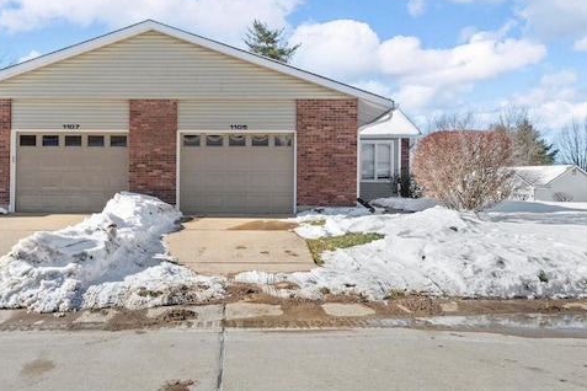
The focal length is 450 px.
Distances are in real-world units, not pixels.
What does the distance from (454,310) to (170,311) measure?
3.19 metres

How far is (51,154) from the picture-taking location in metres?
12.2

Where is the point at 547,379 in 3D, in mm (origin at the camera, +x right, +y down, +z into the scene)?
(1933, 1409, 3604)

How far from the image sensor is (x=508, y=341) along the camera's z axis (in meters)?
4.41

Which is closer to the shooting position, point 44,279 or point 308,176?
point 44,279

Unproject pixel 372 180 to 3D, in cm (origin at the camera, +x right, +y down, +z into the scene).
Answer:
(346, -69, 2008)

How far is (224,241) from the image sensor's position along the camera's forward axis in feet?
27.5

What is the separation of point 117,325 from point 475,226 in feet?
20.8

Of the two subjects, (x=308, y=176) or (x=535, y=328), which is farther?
(x=308, y=176)

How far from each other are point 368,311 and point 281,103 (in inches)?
337

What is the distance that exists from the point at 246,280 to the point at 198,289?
2.46ft

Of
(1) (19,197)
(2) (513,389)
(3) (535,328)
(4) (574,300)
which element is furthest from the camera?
(1) (19,197)

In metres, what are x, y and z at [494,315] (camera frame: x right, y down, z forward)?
(2.21, 1.33, 5.15)

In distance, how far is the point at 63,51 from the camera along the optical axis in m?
11.8

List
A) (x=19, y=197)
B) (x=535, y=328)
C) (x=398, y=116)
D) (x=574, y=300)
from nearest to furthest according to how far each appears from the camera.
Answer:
(x=535, y=328) < (x=574, y=300) < (x=19, y=197) < (x=398, y=116)

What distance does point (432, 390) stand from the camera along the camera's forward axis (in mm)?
3325

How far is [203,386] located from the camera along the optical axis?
3235mm

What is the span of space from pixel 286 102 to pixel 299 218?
348 cm

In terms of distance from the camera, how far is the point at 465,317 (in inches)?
198

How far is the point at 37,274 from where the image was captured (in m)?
5.22

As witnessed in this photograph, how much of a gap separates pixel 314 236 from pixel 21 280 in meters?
5.18

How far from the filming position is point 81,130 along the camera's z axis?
12194 millimetres

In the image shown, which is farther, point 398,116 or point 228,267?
point 398,116
